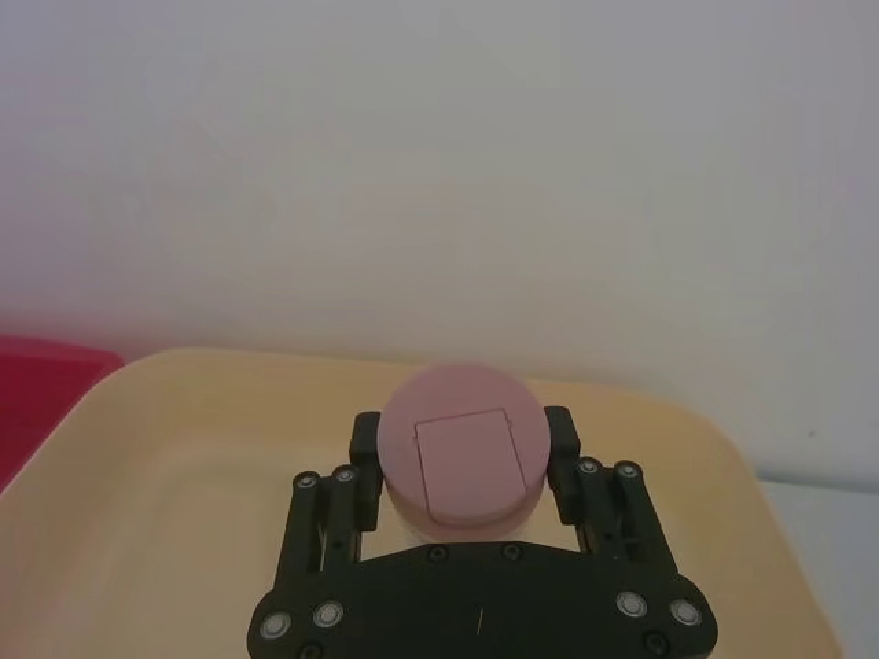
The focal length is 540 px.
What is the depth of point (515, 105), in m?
0.25
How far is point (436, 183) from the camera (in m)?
0.28
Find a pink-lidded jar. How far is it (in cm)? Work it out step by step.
Pixel: (453, 482)
Edges: (378, 449), (550, 449)
Apparent size = 550 - 378 = 172 px
Actual size ≈ 5.0 cm
Distance = focal length * actual size / apparent size = 540 * 5.0 / 172 = 15.7 cm
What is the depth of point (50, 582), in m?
0.26
